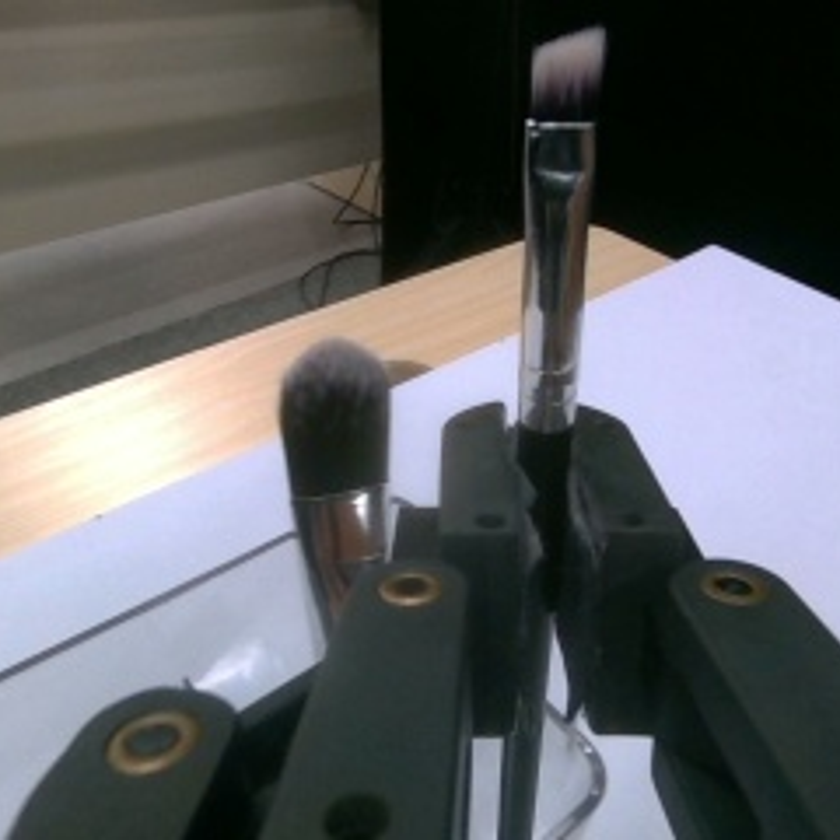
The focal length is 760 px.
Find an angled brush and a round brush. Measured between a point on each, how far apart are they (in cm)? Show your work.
Angled brush: pixel (558, 264), depth ≈ 8.2 cm
Round brush: pixel (337, 435), depth ≈ 12.2 cm
Offset in the image plane ≈ 3.6 cm
Depth offset = 12.2 - 8.2 = 4.0 cm
Total distance = sqrt(offset in the image plane^2 + depth offset^2) = sqrt(3.6^2 + 4.0^2) = 5.4 cm
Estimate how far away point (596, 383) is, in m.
0.351
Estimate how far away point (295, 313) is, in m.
1.680
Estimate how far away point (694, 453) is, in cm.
31.8
